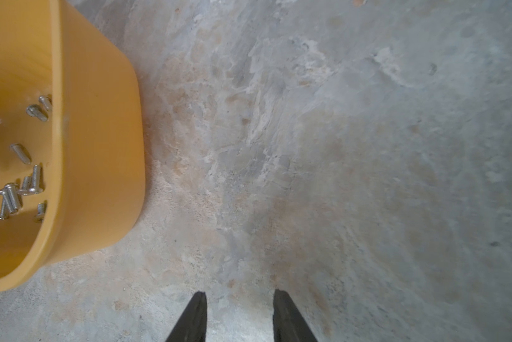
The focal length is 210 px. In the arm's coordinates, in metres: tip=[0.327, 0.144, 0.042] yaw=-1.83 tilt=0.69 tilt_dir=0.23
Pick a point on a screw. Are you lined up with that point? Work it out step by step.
Screw: pixel (16, 147)
Spot straight below the gripper: (259, 280)
Error right in the picture ~ -0.243 m
Error up in the picture ~ 0.093 m
Picture right, in the arm's axes = (cos(yaw), sin(yaw)) = (cos(-1.83), sin(-1.83)) = (-0.256, -0.967)
Picture up, in the arm's axes = (-sin(yaw), cos(yaw)) = (0.967, -0.256)
Move = error right * picture right + error up * picture up = -0.243 * (-0.256, -0.967) + 0.093 * (0.967, -0.256) = (0.152, 0.211) m
New position = tip + move = (0.327, 0.144) + (0.152, 0.211) = (0.479, 0.355) m
Distance to move = sqrt(0.152**2 + 0.211**2) = 0.260 m
Lined up (within 0.02 m)? 0.260 >= 0.02, so no
